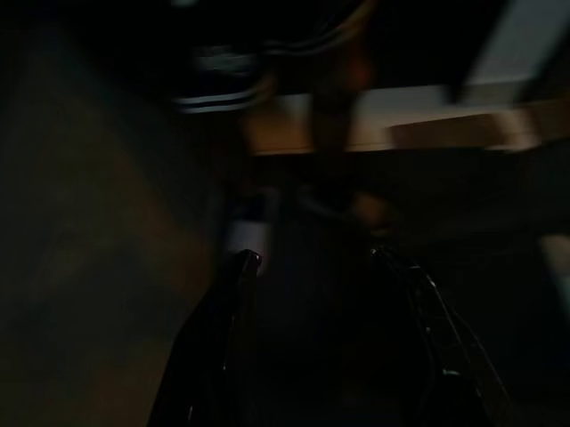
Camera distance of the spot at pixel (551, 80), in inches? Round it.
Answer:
35 inches.
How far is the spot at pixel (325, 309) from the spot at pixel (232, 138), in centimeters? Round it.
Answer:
49 centimeters.
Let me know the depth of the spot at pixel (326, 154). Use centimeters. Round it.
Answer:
90 centimeters.
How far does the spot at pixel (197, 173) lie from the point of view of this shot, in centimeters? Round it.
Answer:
84 centimeters.
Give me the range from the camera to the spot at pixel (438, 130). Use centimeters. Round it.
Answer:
94 centimeters.
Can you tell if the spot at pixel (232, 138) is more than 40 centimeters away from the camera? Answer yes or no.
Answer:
Yes.
